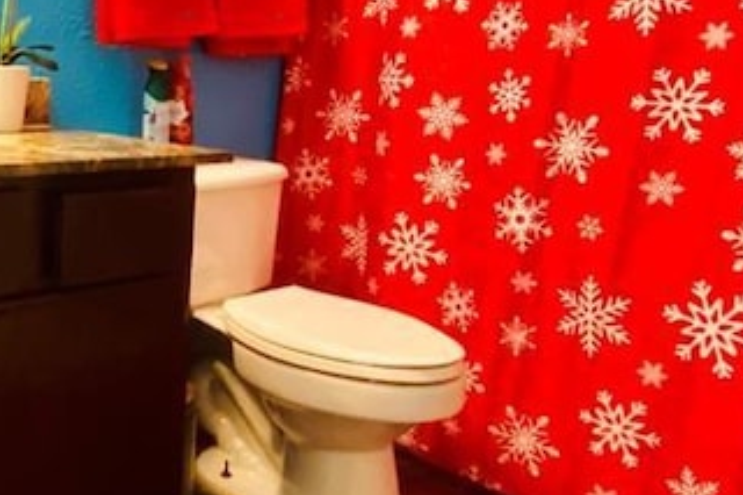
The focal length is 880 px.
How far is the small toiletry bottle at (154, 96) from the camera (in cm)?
191.1
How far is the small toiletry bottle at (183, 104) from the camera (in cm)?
196.2
